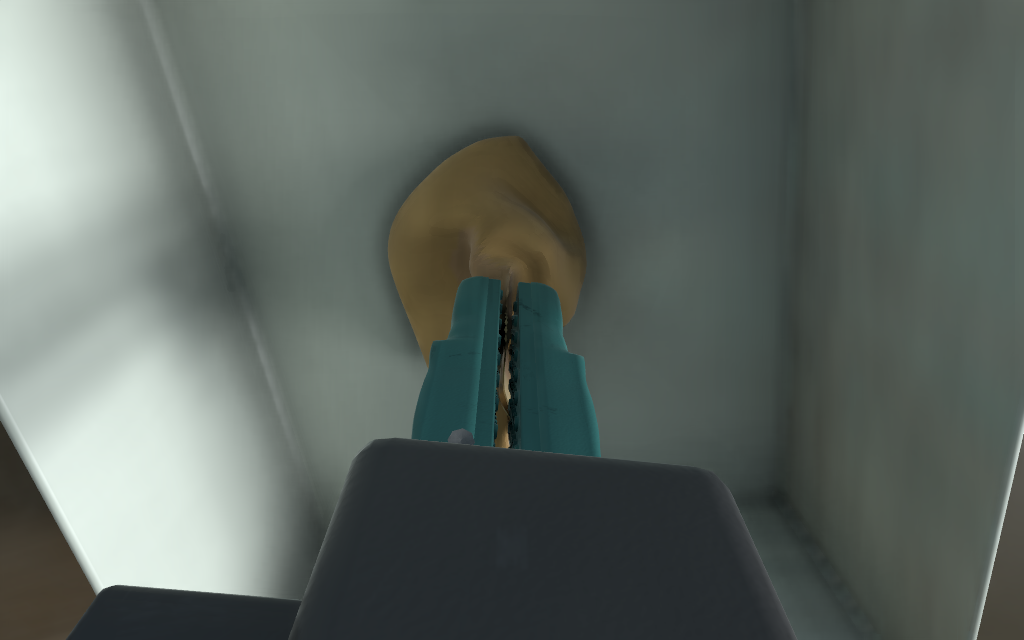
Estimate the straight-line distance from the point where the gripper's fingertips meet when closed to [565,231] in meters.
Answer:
0.039

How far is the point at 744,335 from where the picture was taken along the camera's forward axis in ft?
0.745

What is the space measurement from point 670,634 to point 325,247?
0.196 m

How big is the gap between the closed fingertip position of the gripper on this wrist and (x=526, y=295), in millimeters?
13

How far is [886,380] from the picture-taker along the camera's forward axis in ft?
0.562

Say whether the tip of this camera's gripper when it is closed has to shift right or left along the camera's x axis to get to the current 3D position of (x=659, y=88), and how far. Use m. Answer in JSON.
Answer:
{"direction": "right", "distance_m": 0.048}

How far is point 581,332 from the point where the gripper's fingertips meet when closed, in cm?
6.4

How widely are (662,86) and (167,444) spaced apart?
0.599ft

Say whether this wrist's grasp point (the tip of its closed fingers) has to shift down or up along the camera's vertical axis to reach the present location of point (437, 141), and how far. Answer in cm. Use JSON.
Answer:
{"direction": "up", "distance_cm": 5.5}

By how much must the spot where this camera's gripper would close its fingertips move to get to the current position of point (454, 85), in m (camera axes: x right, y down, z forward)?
(-0.017, -0.070, 0.024)

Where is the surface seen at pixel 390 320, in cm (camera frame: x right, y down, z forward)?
(-4.5, 0.0, 22.4)

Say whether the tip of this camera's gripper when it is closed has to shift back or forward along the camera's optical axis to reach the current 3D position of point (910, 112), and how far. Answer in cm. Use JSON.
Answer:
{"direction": "back", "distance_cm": 2.3}

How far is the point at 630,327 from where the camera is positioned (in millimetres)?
226

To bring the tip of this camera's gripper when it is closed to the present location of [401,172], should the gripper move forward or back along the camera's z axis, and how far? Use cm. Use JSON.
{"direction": "forward", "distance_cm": 3.4}

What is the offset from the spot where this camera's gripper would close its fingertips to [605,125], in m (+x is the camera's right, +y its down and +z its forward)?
(0.032, -0.059, 0.029)

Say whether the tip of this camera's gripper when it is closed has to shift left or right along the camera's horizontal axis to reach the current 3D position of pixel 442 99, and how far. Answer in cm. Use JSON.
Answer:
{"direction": "left", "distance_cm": 2.0}

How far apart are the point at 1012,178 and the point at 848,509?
0.405 ft

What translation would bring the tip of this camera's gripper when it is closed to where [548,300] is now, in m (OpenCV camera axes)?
(0.011, -0.001, -0.014)

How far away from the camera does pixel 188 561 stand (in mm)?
177

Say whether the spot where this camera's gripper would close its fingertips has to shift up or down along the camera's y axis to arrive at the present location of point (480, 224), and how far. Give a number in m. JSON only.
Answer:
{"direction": "up", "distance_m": 0.024}
